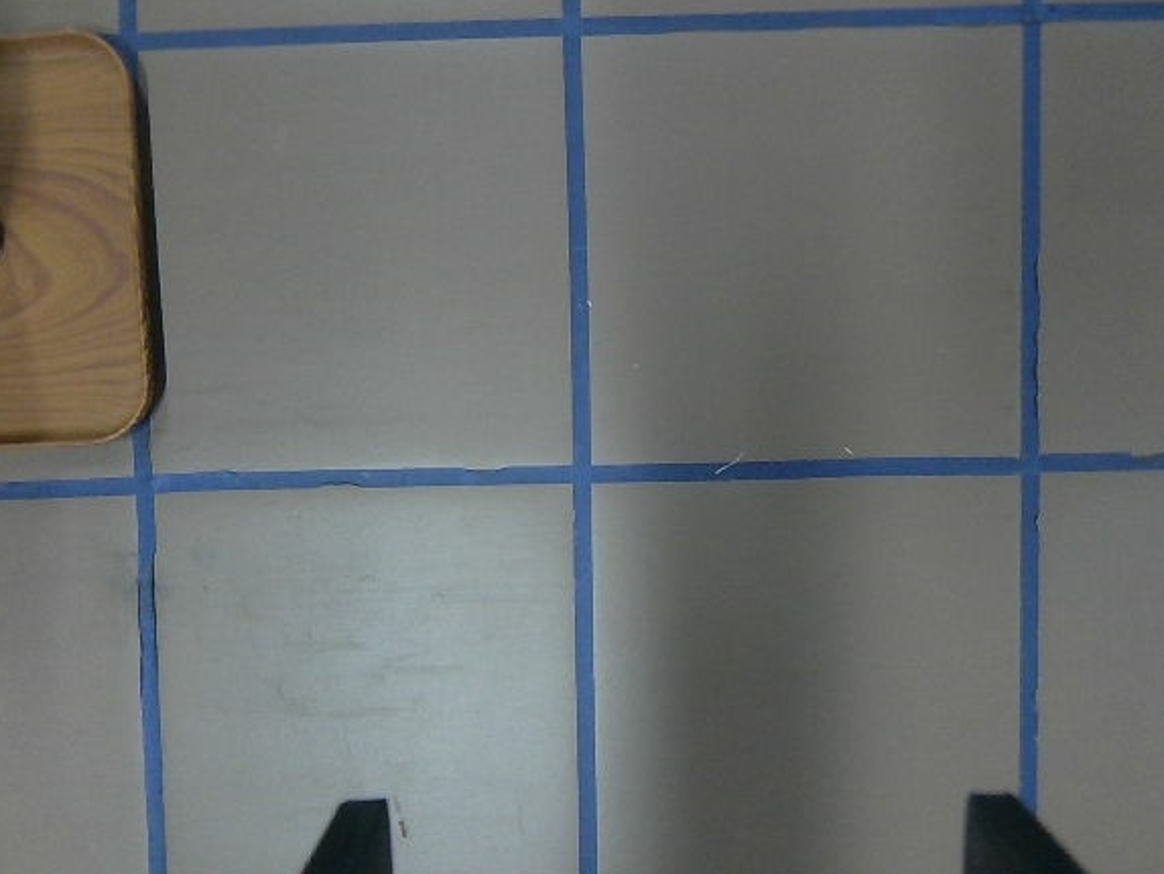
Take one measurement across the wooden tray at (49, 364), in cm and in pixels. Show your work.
Physical size ≈ 21.8 cm
Opposite edges: (49, 35), (49, 442)
Apparent size = 442 - 35 = 407 px
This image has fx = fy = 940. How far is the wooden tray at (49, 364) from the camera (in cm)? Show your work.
Depth = focal length * physical size / apparent size = 940 * 21.8 / 407 = 50.3 cm
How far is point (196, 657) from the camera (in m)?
0.518
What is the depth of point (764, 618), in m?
0.510
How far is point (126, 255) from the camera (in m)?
0.507
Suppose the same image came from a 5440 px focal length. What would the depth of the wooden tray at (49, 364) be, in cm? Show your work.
Depth = focal length * physical size / apparent size = 5440 * 21.8 / 407 = 291.4 cm
